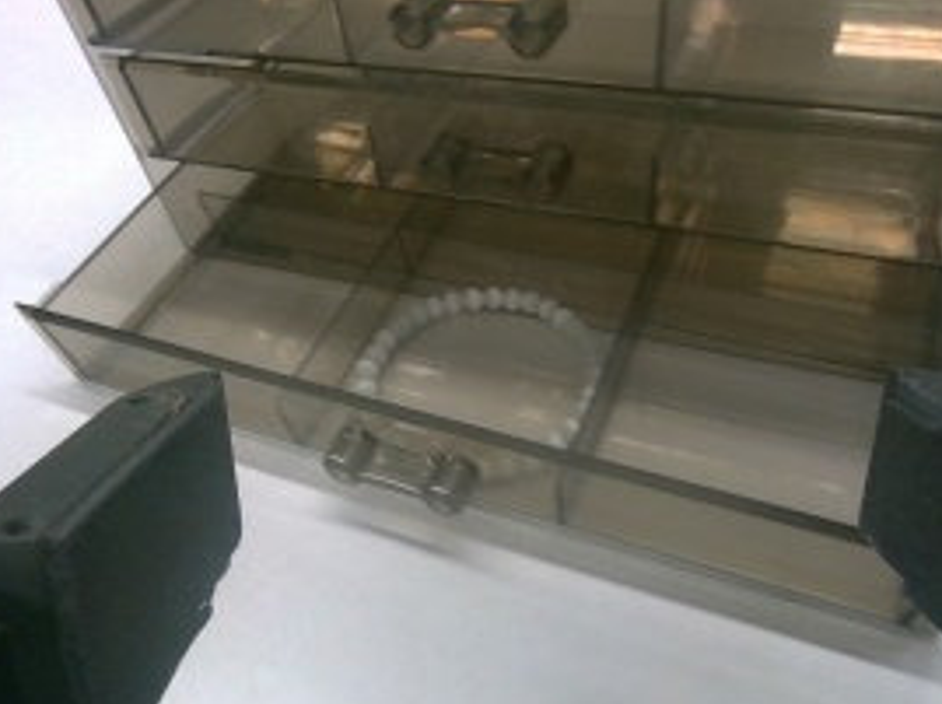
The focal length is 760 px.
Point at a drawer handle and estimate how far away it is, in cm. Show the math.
Location: (456, 162)
Edge pixels: (421, 161), (568, 171)
Span in pixels = √((568 - 421)² + (171 - 161)²) = 147 px
Physical span ≈ 3.6 cm
Depth = focal length · physical span / span in pixels = 760 · 3.6 / 147 = 18.6 cm
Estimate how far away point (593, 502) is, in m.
0.159
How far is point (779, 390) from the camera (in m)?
0.194
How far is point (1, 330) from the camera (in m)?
0.238
